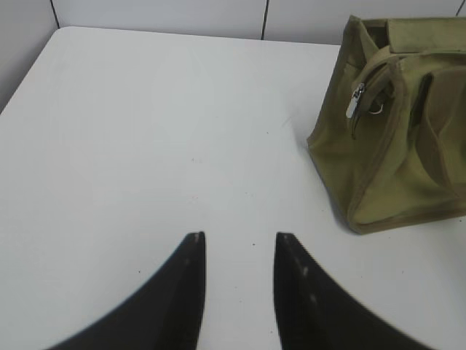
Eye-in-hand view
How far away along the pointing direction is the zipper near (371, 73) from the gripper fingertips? Approx. 10.4 in.
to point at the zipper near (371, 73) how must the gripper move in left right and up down Translate 5.2 in to the right and 1.1 in up.
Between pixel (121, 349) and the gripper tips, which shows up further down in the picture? Pixel (121, 349) is further down in the picture.
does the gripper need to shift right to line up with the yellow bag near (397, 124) Yes
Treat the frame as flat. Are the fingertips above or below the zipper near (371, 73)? The fingertips appear below the zipper near (371, 73) in the frame.
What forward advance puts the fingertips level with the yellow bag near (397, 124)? Around 9.1 in to go.
